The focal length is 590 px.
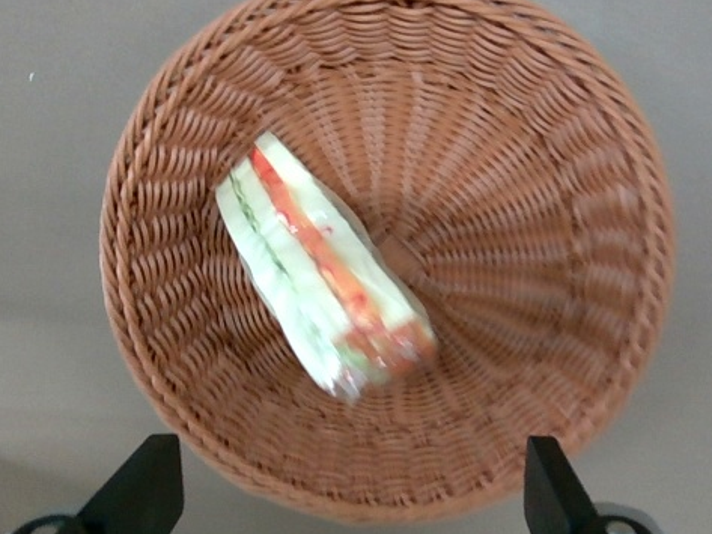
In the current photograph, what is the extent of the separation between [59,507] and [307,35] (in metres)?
0.354

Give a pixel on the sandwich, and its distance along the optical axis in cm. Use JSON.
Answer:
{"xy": [322, 273], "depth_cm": 25.2}

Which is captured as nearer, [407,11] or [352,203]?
[407,11]

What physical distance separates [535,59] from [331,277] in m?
0.146

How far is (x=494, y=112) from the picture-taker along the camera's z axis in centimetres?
31.5

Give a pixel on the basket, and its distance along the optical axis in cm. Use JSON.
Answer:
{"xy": [608, 190], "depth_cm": 29.5}

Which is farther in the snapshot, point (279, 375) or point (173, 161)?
point (279, 375)

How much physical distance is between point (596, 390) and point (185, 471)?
0.269 metres

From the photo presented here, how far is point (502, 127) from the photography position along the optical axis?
31.7cm

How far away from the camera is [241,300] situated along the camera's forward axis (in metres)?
0.350

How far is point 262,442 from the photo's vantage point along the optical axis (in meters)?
0.344

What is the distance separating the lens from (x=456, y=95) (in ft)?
1.033

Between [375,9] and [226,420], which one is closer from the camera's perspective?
[375,9]

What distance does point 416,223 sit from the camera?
1.103 ft

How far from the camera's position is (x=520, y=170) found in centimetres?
32.1

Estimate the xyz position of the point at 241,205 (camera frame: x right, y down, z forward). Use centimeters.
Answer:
(-5.8, -3.2, 30.4)

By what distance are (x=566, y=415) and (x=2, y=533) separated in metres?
0.389

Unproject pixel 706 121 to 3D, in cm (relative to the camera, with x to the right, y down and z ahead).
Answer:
(19.9, -8.3, 31.4)

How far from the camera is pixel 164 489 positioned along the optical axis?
143mm
